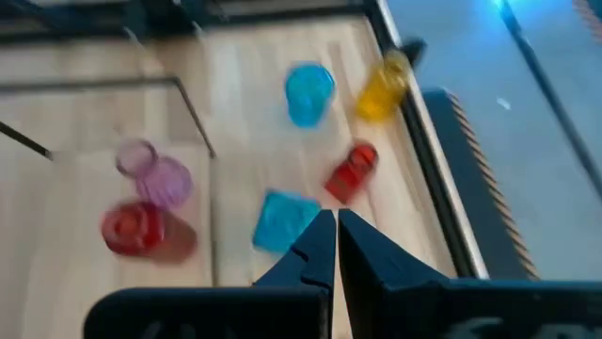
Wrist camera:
<question>To get the striped strip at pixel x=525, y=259 more centred, should the arm rotate the camera a bit right?</question>
<answer>yes</answer>
<question>Someone says the striped strip is nearer to the camera than the yellow vase. Are they right?</question>
<answer>no</answer>
<question>To touch the yellow vase, would the camera have to travel farther than the striped strip is from it?</question>
<answer>no</answer>
<question>Seen from the camera, does reaching the yellow vase from its left put the hand between the striped strip and the yellow vase?</question>
<answer>no</answer>
